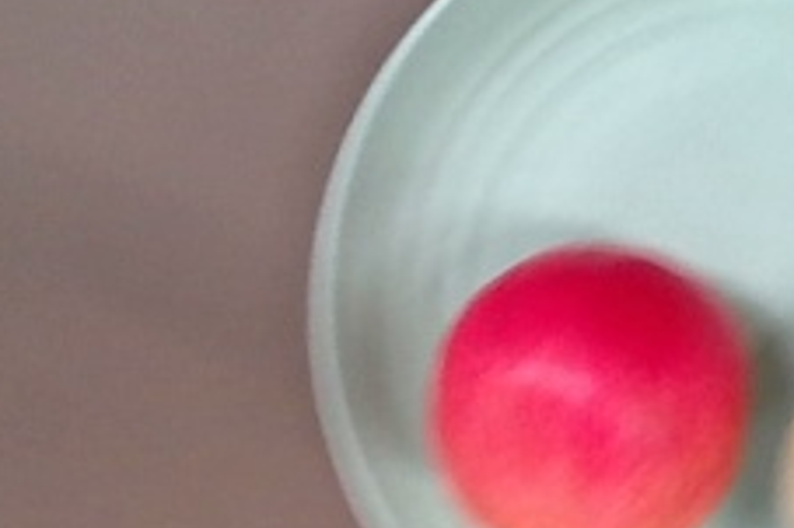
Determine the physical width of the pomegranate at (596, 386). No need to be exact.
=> Approximately 3 inches.
